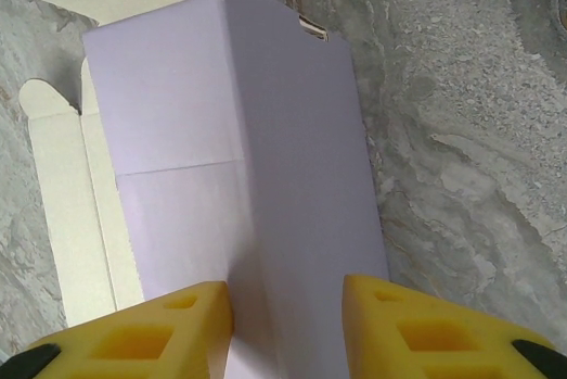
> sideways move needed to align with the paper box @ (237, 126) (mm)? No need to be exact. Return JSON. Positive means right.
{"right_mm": -10}
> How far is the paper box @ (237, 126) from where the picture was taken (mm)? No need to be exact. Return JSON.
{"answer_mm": 88}
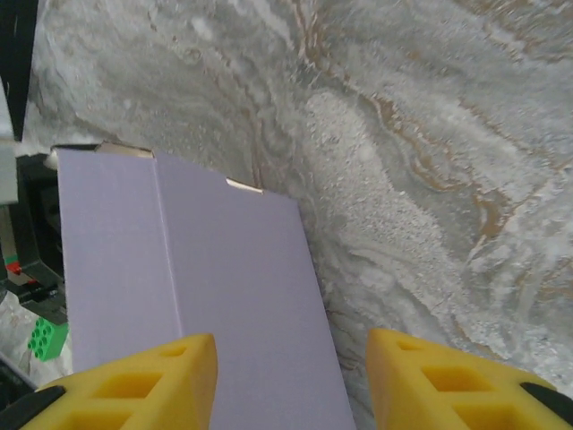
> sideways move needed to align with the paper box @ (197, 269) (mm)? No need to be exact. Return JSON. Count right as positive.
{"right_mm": -42}
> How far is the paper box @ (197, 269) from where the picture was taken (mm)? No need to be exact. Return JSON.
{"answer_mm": 158}
